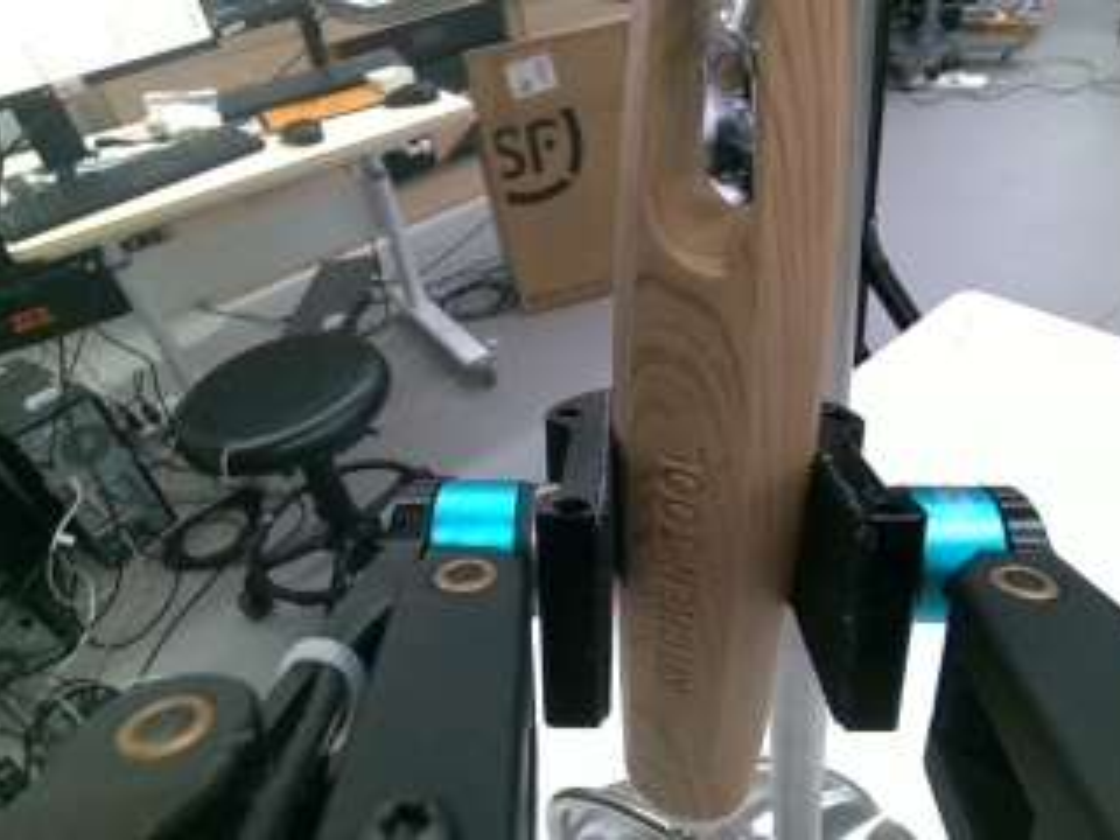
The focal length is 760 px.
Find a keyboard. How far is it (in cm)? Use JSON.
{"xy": [85, 194], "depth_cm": 123.3}
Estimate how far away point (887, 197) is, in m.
2.359
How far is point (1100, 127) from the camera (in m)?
2.558
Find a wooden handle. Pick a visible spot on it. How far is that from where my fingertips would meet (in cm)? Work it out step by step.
Where the fingertips would meet: at (688, 469), depth ~ 11.4 cm
Wooden handle: at (729, 267), depth ~ 8.2 cm
Forward = object depth - fingertip depth = 8.2 - 11.4 = -3.2 cm
Right of the fingertips ~ 0.2 cm
Down from the fingertips ~ -2.4 cm
Total distance = sqrt(forward**2 + right**2 + down**2) = sqrt((-3.2)**2 + 0.2**2 + (-2.4)**2) = 4.0 cm
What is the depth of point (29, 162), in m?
1.346
